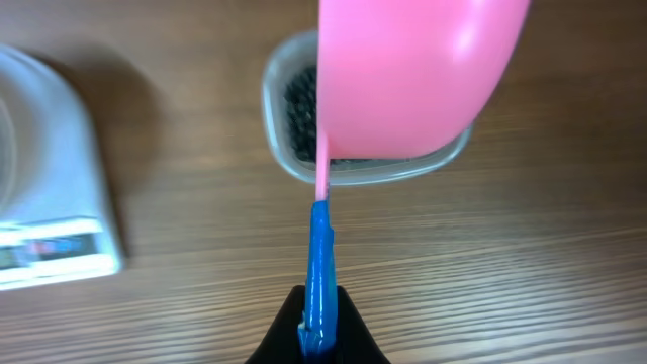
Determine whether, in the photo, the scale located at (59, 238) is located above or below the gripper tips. above
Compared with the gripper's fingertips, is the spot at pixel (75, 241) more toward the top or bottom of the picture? top
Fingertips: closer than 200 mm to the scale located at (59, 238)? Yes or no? no
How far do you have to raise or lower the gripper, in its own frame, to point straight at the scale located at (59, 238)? down by 102 mm
